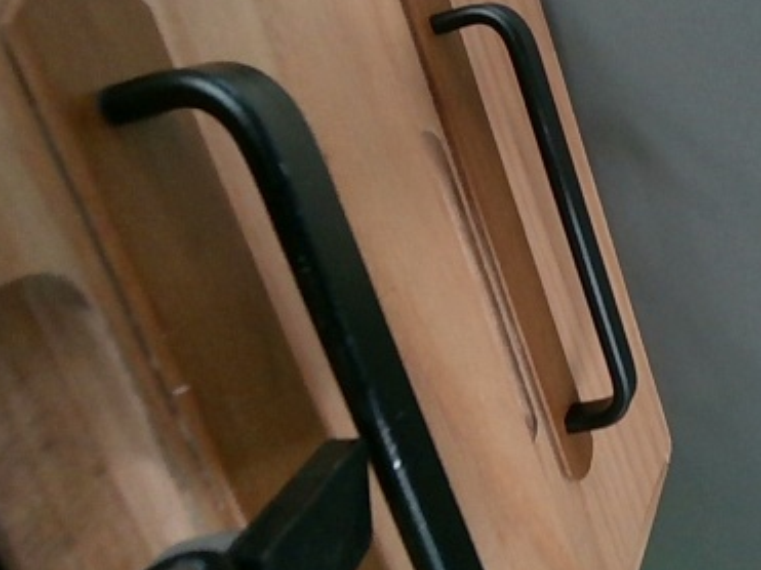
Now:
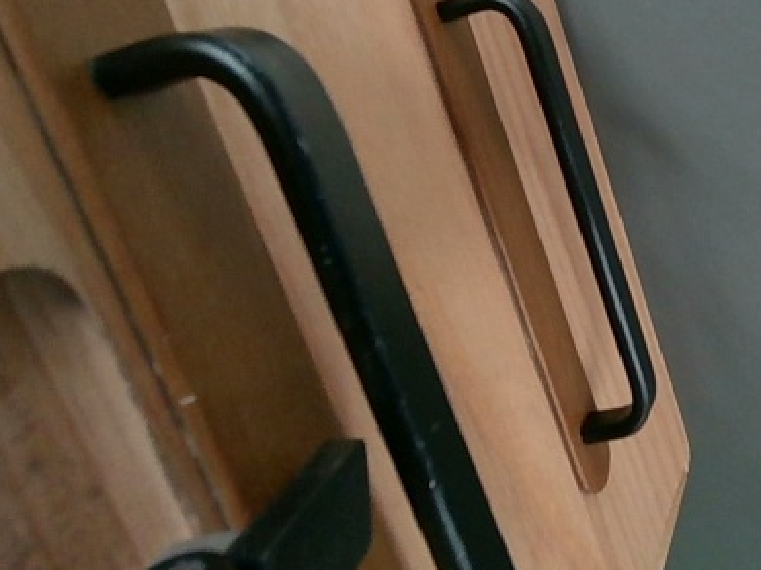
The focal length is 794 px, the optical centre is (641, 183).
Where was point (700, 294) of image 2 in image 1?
[681, 291]
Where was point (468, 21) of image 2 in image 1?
[460, 34]
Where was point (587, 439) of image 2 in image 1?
[571, 429]
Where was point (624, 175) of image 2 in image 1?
[609, 177]
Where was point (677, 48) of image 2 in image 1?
[660, 56]
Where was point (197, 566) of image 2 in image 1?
on the gripper
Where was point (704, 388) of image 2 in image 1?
[685, 382]
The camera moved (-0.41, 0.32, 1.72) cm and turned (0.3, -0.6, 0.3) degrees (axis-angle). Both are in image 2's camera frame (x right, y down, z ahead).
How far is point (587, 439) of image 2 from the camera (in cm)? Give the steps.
In image 1: (571, 429)
Lens distortion: small
Without the rotation = (571, 429) rotated by (-0.3, 0.6, -0.3) degrees = (581, 434)
Shift in x = 581 - 587 = -6 px, too small to triangulate
Estimated depth: about 30.0 cm
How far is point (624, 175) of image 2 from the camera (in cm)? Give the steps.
In image 1: (609, 177)
Lens distortion: small
Without the rotation = (609, 177) rotated by (-0.3, 0.6, -0.3) degrees = (617, 181)
Shift in x = 617 - 624 = -7 px, too small to triangulate
Estimated depth: about 41.2 cm
